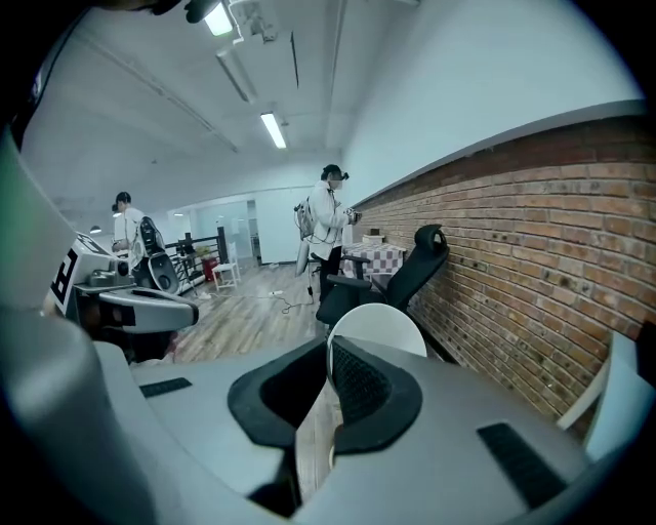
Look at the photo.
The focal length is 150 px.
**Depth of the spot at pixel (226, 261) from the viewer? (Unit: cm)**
395.8 cm or so.

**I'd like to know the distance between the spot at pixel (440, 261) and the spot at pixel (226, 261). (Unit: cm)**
approx 481.6 cm

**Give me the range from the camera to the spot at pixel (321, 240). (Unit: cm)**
150.1 cm.

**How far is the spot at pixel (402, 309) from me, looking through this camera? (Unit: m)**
Approximately 0.865 m.

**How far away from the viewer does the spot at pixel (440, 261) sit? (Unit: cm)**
Its depth is about 69.8 cm.

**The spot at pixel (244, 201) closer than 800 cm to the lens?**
yes

